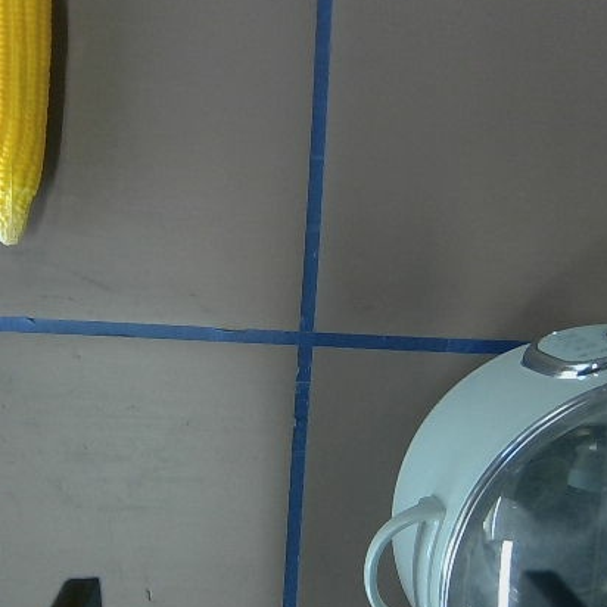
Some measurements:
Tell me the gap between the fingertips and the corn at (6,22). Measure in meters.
0.381
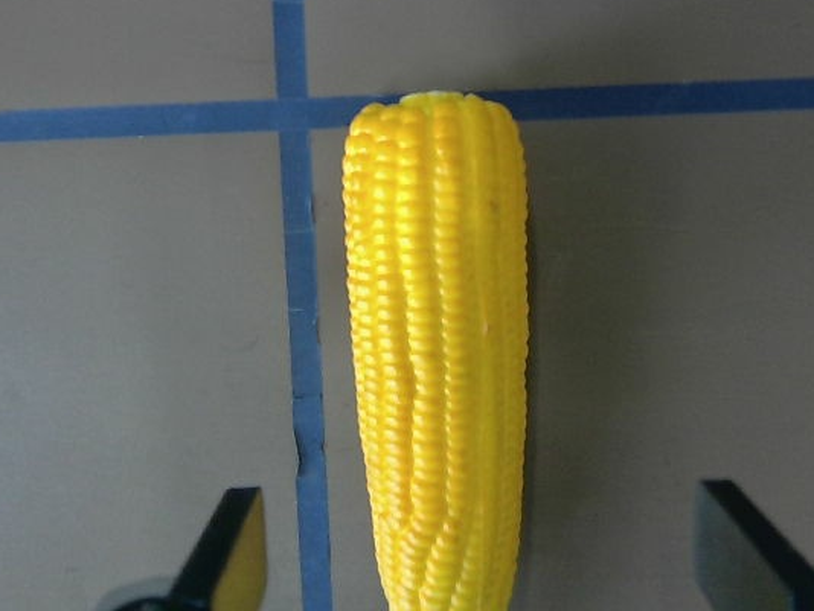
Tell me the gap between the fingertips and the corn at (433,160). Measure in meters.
0.084
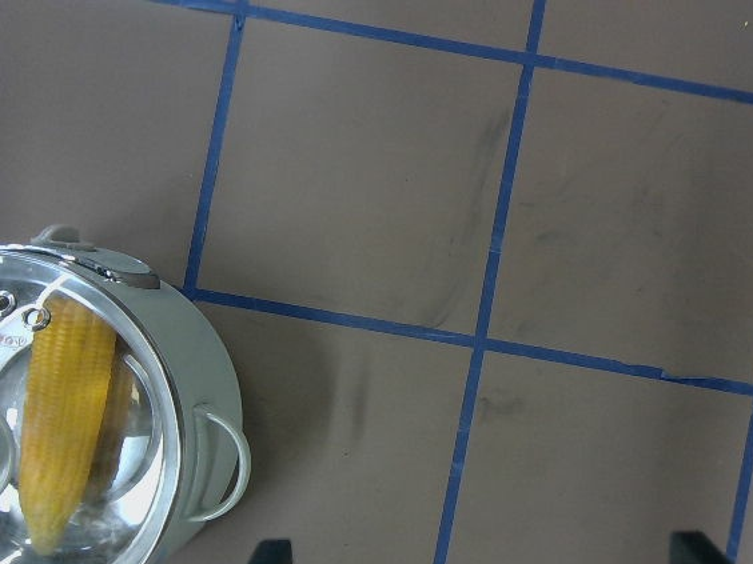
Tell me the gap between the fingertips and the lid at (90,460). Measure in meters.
0.380
